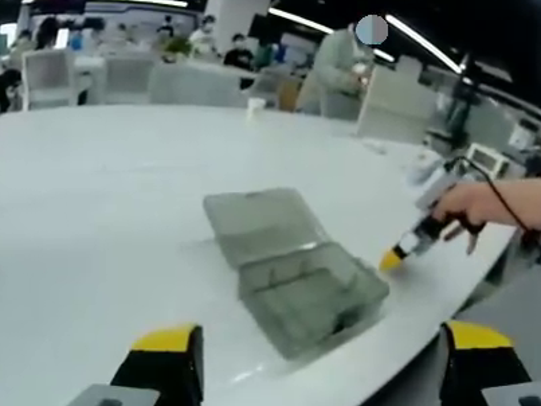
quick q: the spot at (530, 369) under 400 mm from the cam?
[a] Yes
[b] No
a

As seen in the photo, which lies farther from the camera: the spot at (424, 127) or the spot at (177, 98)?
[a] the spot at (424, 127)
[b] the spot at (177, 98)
a

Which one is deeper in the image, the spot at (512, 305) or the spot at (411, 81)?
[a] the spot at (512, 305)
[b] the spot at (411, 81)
b

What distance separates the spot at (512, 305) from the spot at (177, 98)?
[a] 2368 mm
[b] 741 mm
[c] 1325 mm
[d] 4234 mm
c

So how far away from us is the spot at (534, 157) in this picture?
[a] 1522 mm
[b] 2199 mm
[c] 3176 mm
c

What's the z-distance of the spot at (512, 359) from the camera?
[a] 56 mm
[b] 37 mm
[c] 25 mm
a

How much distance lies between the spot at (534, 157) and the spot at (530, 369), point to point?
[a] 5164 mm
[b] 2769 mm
a

